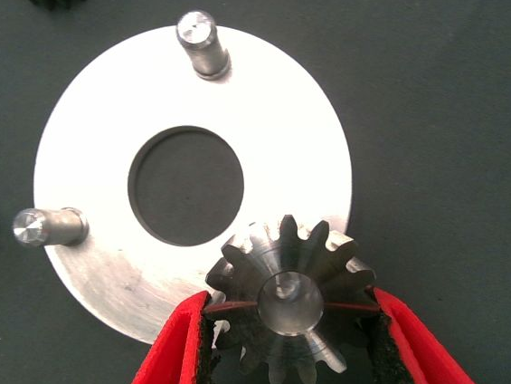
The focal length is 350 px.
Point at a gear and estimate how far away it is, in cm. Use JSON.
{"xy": [309, 309], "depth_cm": 8.1}
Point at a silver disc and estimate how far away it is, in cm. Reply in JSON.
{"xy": [140, 90], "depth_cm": 14.5}
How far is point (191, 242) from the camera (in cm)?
14.8
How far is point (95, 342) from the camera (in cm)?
15.2
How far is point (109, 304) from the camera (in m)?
0.145
